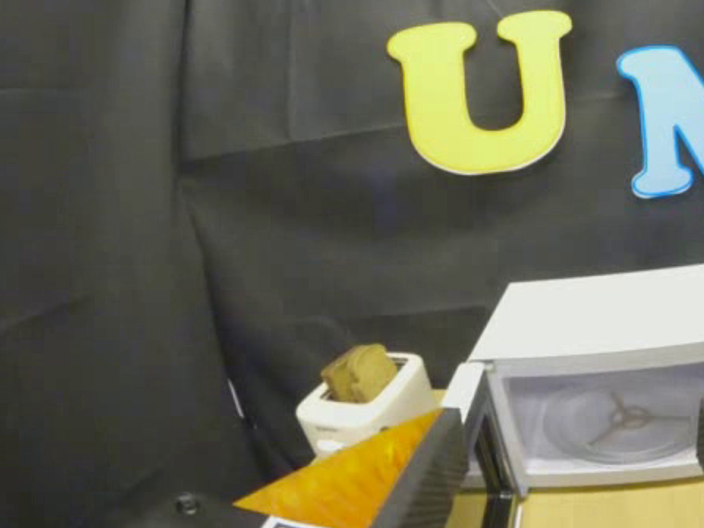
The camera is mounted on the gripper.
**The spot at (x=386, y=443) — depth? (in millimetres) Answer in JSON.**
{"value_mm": 134}

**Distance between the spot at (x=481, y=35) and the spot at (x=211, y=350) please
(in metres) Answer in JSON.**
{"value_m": 0.923}

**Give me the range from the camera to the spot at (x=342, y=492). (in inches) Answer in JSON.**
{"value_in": 4.3}

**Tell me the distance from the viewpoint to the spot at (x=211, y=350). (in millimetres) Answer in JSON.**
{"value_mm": 1075}

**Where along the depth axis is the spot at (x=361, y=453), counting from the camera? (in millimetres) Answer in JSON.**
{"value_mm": 129}

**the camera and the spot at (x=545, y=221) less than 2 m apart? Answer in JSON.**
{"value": true}

